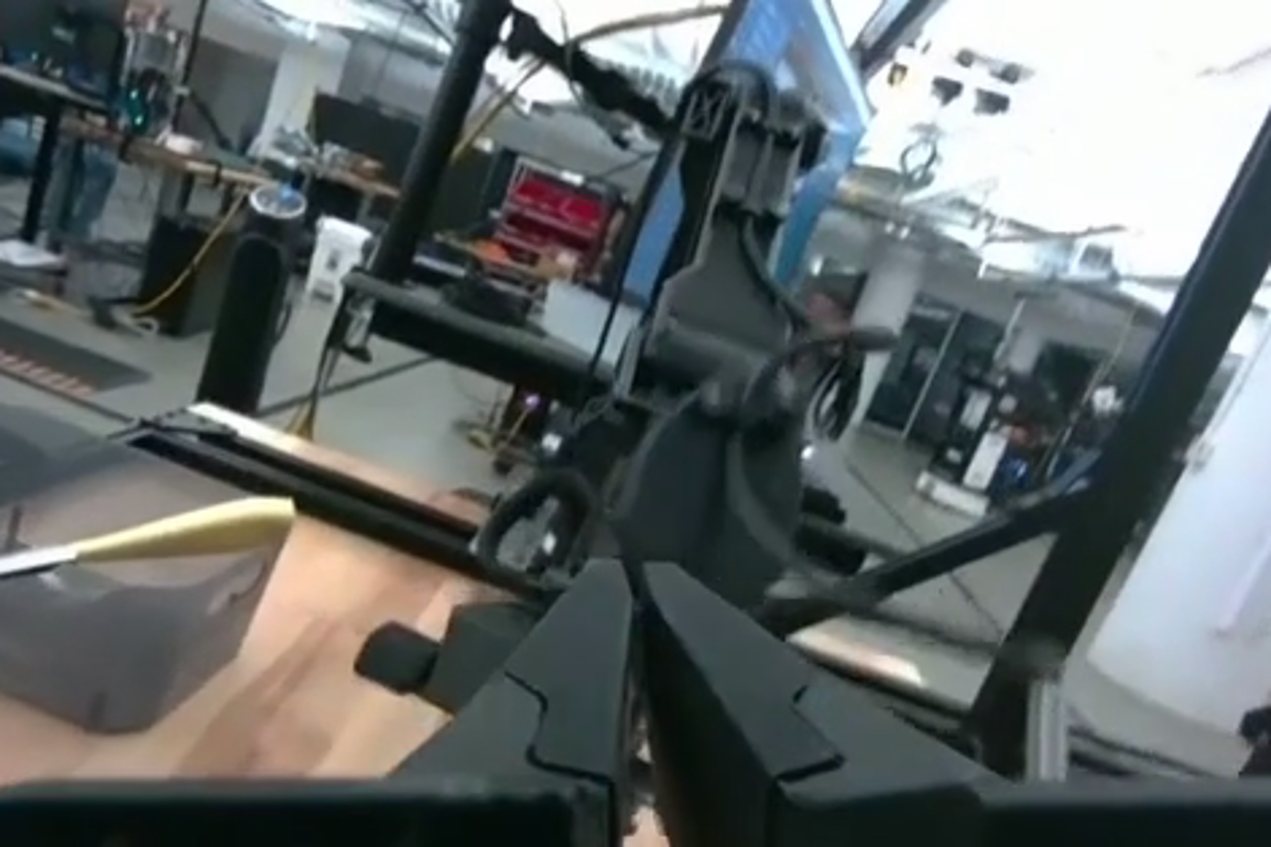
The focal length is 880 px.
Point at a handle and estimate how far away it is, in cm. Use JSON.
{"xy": [233, 527], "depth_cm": 46.0}
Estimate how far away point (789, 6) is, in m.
0.94
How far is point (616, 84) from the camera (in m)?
1.13
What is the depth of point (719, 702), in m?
0.07
